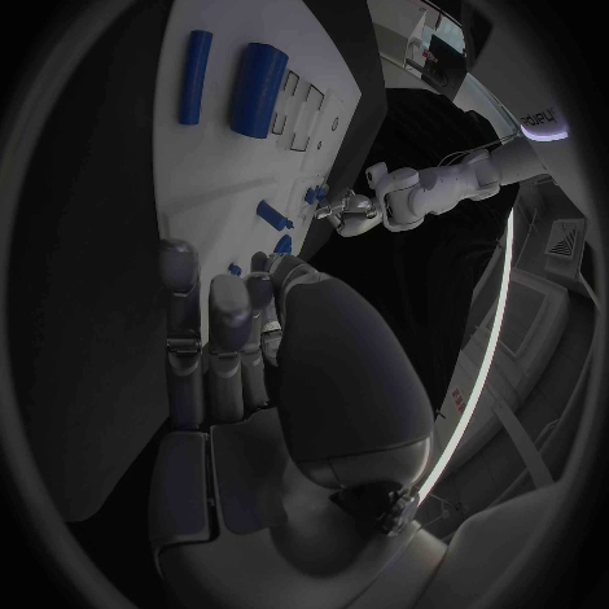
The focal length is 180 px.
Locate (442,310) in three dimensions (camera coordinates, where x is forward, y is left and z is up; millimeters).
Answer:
(941, -904, -33)

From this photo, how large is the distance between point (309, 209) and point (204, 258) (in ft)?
0.94

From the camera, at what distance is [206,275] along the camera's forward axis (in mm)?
174

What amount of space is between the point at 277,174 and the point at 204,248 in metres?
0.13

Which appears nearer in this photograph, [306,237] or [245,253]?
[245,253]

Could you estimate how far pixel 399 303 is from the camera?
91.2 cm

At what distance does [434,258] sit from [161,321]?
126.6 cm

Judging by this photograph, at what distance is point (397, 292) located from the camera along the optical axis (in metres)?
0.91

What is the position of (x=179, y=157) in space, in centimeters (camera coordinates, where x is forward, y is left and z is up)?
(8.7, 8.9, 8.4)

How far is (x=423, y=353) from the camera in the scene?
0.94m

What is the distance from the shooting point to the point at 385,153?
91.6 cm

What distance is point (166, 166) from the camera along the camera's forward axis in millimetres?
83

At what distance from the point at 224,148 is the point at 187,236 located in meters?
0.07

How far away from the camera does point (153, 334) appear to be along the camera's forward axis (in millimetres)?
160

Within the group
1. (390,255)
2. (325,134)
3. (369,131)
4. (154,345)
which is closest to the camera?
(154,345)

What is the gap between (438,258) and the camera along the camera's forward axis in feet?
3.00

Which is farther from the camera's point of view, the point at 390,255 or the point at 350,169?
the point at 390,255
